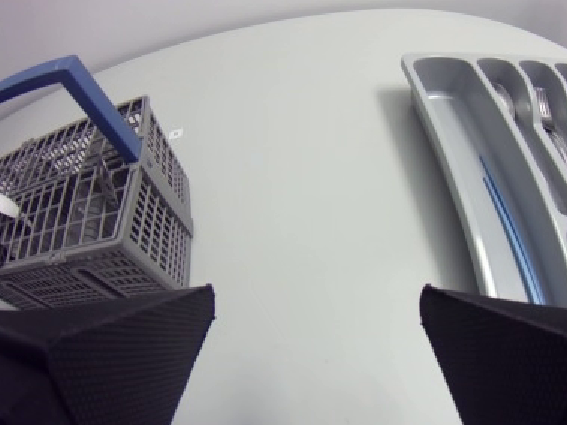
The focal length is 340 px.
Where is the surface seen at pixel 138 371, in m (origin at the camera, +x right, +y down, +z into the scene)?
(-0.032, 0.034, 0.063)

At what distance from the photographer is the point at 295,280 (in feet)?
0.946

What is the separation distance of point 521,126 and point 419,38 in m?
0.238

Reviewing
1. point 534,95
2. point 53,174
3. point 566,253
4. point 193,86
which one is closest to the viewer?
point 566,253

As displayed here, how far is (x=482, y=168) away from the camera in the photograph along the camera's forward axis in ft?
1.034

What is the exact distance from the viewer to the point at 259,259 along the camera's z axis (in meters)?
0.305

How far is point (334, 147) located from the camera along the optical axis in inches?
14.23

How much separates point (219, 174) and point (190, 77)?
0.732ft

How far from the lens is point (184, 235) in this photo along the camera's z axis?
31.2 cm

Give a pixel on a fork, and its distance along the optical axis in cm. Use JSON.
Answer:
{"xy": [543, 105], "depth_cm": 33.4}

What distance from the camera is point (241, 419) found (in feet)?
0.758

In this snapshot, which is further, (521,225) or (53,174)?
(521,225)

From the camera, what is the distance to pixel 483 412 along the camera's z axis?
5.9cm

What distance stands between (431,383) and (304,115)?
317 mm

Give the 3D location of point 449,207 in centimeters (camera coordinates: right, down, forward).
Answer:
(15.9, -0.5, 29.9)

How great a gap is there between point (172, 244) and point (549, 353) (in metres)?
0.278

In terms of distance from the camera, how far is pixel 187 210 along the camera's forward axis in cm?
33.2

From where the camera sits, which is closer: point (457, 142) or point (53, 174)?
point (53, 174)
